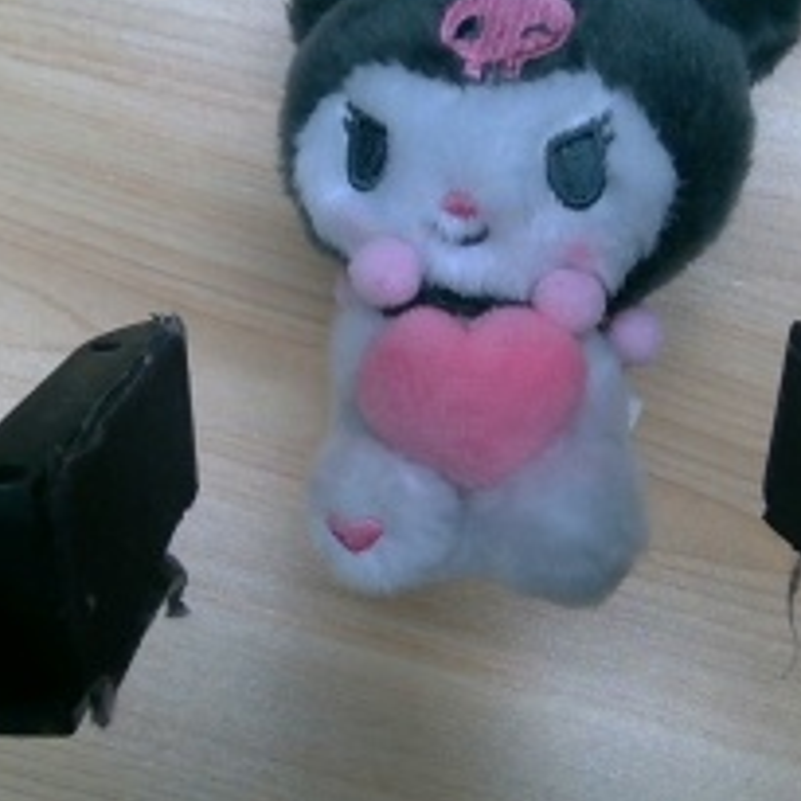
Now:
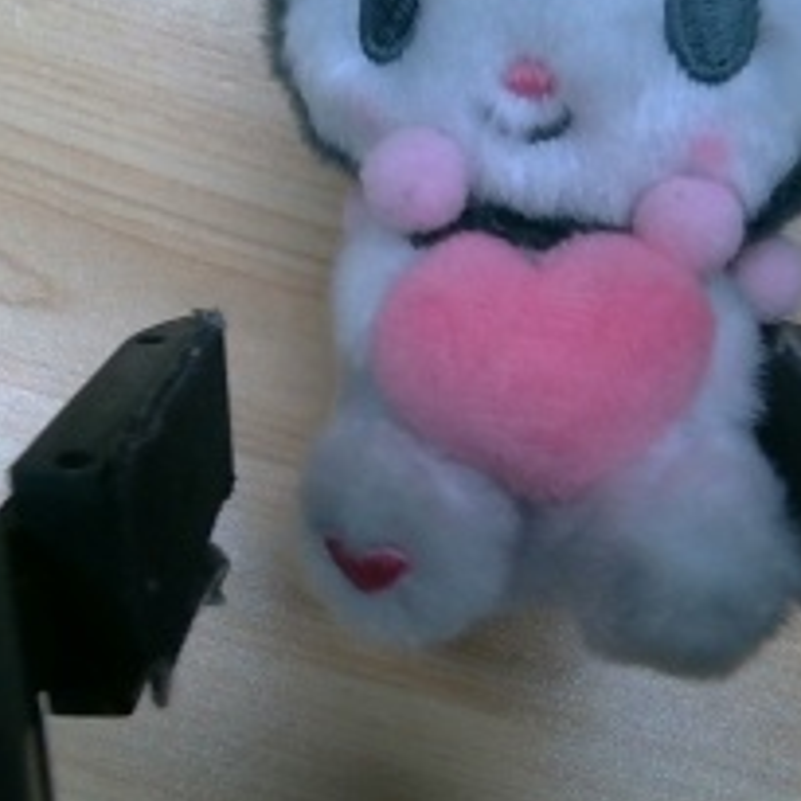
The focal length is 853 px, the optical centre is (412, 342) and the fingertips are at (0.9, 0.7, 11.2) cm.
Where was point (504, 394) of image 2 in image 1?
[444, 416]
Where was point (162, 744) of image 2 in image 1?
[190, 696]
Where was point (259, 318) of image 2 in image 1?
[270, 363]
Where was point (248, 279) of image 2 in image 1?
[262, 334]
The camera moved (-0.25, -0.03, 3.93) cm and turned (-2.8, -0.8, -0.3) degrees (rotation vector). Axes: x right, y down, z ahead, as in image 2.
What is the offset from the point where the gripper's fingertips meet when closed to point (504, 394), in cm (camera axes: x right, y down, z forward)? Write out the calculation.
In image 1: (444, 416)
Lens distortion: small
With the camera's turn undone = (444, 416) rotated by (2.8, 0.8, 0.3) degrees = (456, 374)
Parallax in x = 456 - 504 = -48 px
Pixels from centre = 456 - 412 = 44 px
Depth = (focal length × move right - pixels from centre × move ahead) / parallax = (853 × (-0.25) - 44 × 3.93) / (-48) = (-213.25 - 172.92) / (-48) = -386.17 / (-48) = 8.0 cm
Right of the camera = (x - centre x) × depth / focal length = (504 - 412) × 8.0 / 853 = 0.9 cm
Down from the camera = (y - centre y) × depth / focal length = (394 - 342) × 8.0 / 853 = 0.5 cm
Offset = (right, down, depth) - fingertips = (0.9, 0.5, 8.0) - (0.9, 0.7, 11.2) = (0.0, -0.2, -3.2) cm
Between the fingers? maybe
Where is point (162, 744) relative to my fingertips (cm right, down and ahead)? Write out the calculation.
In image 1: (190, 696)
Lens distortion: small
With the camera's turn undone = (190, 696) rotated by (2.8, 0.8, 0.3) degrees = (205, 646)
Parallax in y = 646 - 744 = -98 px
Pixels from centre = 646 - 342 = 304 px
Depth = (focal length × move down - pixels from centre × move ahead) / parallax = (853 × (-0.03) - 304 × 3.93) / (-98) = (-25.59 - 1194.72) / (-98) = -1220.31 / (-98) = 12.5 cm
Right of the camera = (x - centre x) × depth / focal length = (162 - 412) × 12.5 / 853 = -3.7 cm
Down from the camera = (y - centre y) × depth / focal length = (744 - 342) × 12.5 / 853 = 5.9 cm
Offset = (right, down, depth) - fingertips = (-3.7, 5.9, 12.5) - (0.9, 0.7, 11.2) = (-4.6, 5.2, 1.3) cm
Between the fingers? no
